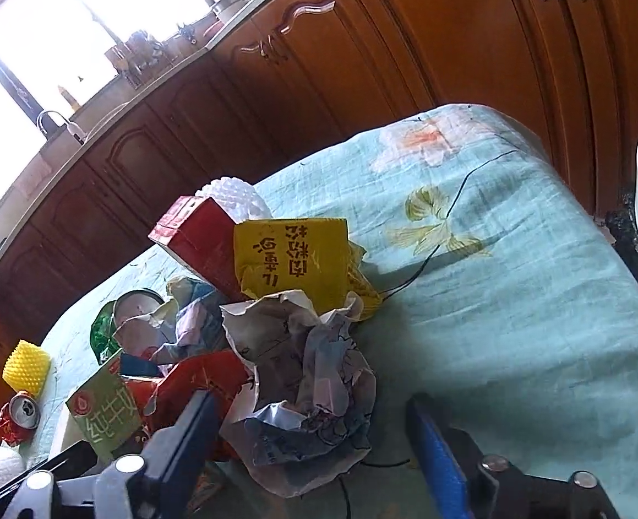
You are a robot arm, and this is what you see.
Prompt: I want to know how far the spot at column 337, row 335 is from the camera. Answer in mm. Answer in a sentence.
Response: The z-distance from the camera to the spot at column 337, row 335 is 116 mm.

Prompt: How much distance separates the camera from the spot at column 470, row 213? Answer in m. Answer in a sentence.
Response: The spot at column 470, row 213 is at a depth of 0.168 m.

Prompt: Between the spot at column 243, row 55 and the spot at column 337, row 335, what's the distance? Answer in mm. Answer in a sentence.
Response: The 3D distance between the spot at column 243, row 55 and the spot at column 337, row 335 comes to 1337 mm.

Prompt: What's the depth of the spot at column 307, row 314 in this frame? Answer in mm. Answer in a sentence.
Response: The distance from the camera to the spot at column 307, row 314 is 115 mm.

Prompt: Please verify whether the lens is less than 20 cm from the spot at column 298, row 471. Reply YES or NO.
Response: YES.

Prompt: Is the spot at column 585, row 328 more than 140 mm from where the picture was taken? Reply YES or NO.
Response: NO.

